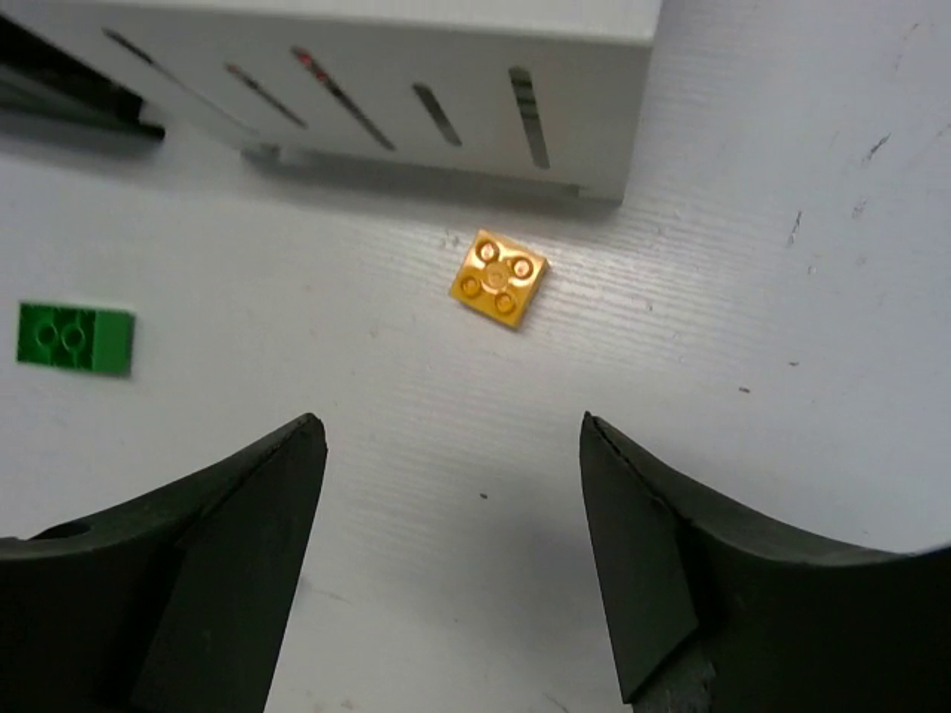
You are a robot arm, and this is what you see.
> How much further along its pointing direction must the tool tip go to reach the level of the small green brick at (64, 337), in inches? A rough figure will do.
4 inches.
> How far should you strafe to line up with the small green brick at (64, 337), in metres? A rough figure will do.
0.20 metres to the left.
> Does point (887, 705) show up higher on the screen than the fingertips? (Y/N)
N.
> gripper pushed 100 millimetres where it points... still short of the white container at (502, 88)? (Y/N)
N.
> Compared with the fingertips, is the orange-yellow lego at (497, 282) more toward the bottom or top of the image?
Top.
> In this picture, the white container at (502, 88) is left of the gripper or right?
Right.
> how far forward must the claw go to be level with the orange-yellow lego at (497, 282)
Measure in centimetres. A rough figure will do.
10 centimetres.
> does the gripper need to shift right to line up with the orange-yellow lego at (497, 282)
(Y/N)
Y.
